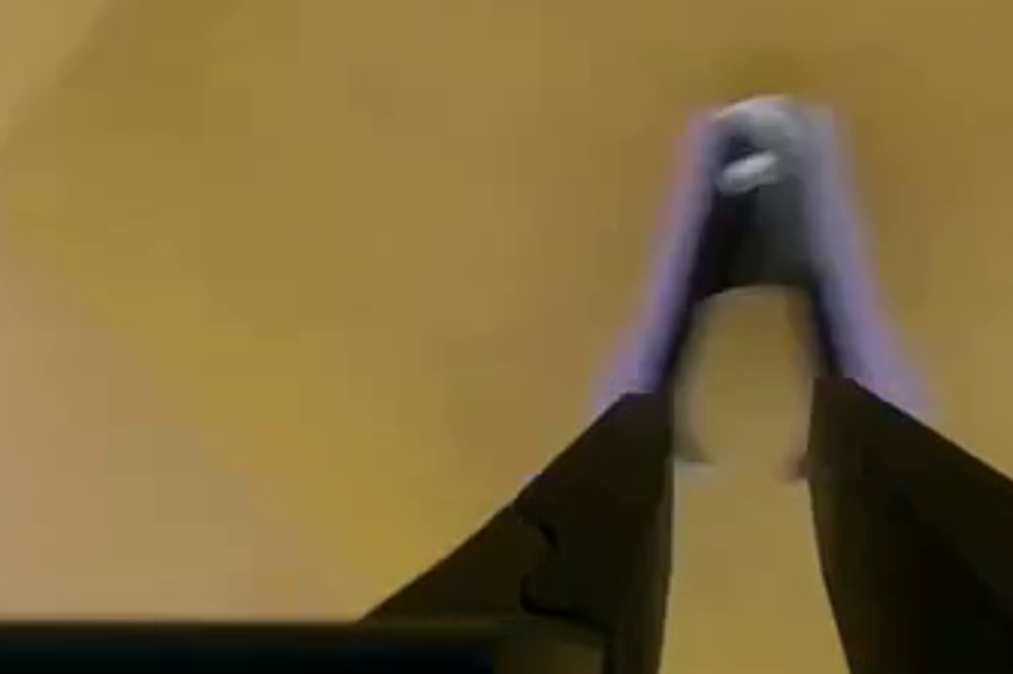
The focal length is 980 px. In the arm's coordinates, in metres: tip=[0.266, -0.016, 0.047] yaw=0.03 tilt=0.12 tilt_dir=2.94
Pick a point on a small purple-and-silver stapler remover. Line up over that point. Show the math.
Small purple-and-silver stapler remover: at (751, 222)
Where the gripper would land: (744, 269)
Gap right in the image ≈ 0.001 m
Gap up in the image ≈ 0.008 m
Image right, in the arm's axes = (cos(yaw), sin(yaw)) = (cos(0.03), sin(0.03)) = (1.000, 0.030)
Image up, in the arm's axes = (-sin(yaw), cos(yaw)) = (-0.030, 1.000)
Move = gap right · image right + gap up · image up = 0.001 · (1.000, 0.030) + 0.008 · (-0.030, 1.000) = (0.001, 0.008) m
New position = tip + move = (0.266, -0.016) + (0.001, 0.008) = (0.267, -0.008) m
Distance to move = √(0.001² + 0.008²) = 0.008 m
Lined up to begin with (within 0.02 m)? 0.008 < 0.02, so yes
